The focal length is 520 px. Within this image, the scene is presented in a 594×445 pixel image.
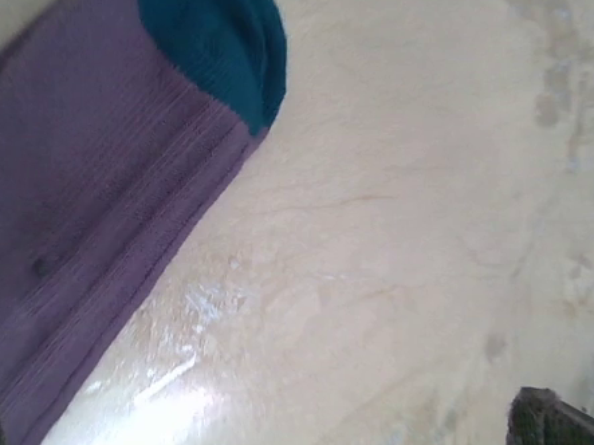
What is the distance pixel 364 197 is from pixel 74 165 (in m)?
0.14

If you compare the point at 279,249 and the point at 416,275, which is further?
the point at 416,275

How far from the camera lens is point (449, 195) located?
28.6cm

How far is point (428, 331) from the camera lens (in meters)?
0.27

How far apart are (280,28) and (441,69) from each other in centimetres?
12.8

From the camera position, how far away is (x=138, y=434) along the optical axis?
16.4 cm

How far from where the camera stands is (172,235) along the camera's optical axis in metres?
0.16

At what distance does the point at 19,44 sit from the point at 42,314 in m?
0.08

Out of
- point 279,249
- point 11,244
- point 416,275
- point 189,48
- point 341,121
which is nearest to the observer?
point 11,244

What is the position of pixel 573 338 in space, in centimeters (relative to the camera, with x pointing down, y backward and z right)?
(8.3, -38.8, 19.6)

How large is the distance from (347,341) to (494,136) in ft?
0.54

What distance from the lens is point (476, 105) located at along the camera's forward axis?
1.008 feet

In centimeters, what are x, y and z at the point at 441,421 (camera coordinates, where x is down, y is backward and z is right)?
(10.4, -27.8, 7.6)

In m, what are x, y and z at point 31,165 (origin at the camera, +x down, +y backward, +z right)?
(-0.015, -0.135, -0.071)

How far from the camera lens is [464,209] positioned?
0.30 meters

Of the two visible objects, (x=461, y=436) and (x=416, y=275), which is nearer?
(x=416, y=275)

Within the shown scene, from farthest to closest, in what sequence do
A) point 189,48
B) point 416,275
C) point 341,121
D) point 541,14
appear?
point 541,14, point 416,275, point 341,121, point 189,48

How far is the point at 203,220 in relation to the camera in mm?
183

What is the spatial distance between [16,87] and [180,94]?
49mm

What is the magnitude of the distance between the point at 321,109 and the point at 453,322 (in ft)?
0.46

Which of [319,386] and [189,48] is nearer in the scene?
[189,48]

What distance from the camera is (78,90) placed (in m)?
0.14

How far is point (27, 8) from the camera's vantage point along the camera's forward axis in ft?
0.48
